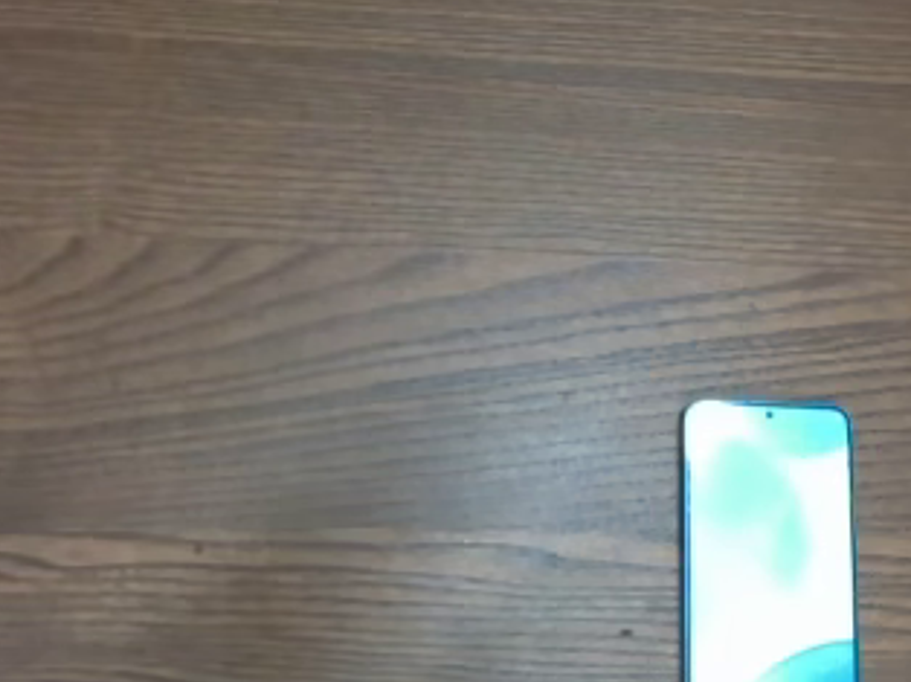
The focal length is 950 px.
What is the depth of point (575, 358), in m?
0.411
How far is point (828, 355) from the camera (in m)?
0.429
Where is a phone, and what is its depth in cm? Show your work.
Location: (767, 451)
Endpoints: (683, 592), (854, 586)
Span in pixels = √((854 - 683)² + (592 - 586)²) = 171 px
Physical span ≈ 7.5 cm
Depth = focal length × physical span / span in pixels = 950 × 7.5 / 171 = 41.7 cm
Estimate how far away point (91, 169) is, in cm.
39.2
